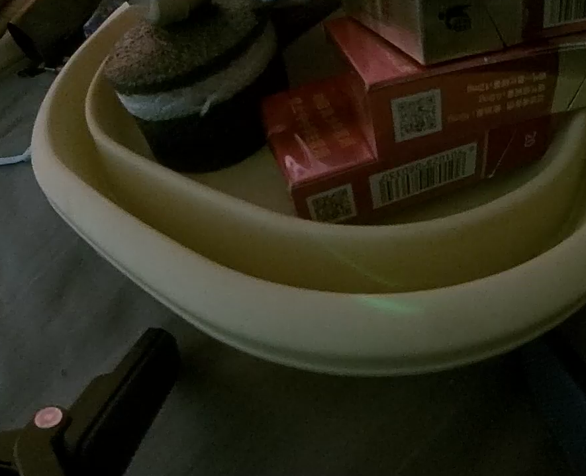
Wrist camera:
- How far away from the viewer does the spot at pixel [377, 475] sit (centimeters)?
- 9.0 cm
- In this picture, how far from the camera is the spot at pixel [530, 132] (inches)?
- 3.9 in
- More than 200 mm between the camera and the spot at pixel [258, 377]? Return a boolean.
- false
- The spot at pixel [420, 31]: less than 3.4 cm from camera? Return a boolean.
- false
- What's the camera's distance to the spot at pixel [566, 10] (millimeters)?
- 78 mm
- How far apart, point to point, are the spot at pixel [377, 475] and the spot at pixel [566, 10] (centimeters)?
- 13.1 cm
